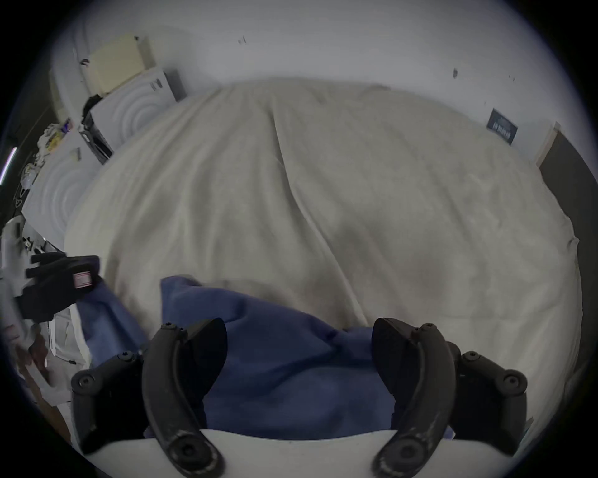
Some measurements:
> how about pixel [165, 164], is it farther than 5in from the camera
yes
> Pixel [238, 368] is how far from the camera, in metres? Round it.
0.07
